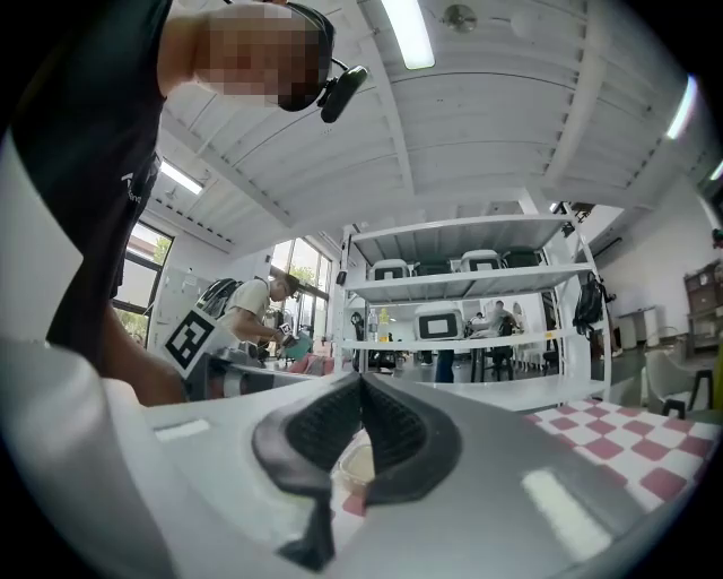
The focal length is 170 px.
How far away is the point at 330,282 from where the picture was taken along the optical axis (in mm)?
7644

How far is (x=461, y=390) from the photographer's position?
1196 millimetres

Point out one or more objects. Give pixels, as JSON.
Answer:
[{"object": "container", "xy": [356, 466]}]

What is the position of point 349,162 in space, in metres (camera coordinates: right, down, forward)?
(-0.157, -1.560, 1.847)

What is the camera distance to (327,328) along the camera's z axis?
277.33 inches

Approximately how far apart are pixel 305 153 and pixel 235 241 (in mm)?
3076

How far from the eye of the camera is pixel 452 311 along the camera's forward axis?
1.045 m

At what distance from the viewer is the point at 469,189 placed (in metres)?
1.858

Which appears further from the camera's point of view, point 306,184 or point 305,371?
point 306,184

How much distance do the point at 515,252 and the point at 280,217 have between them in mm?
3179

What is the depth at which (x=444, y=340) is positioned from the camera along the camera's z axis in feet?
3.273

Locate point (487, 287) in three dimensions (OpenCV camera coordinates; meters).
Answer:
(1.087, 0.003, 1.289)

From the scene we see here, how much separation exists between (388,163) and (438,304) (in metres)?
1.823

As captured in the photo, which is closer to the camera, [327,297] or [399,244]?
[399,244]

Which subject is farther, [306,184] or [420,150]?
[306,184]

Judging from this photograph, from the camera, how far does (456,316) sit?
102.8cm

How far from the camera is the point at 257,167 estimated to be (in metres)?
1.817

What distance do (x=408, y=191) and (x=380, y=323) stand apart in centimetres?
179.5
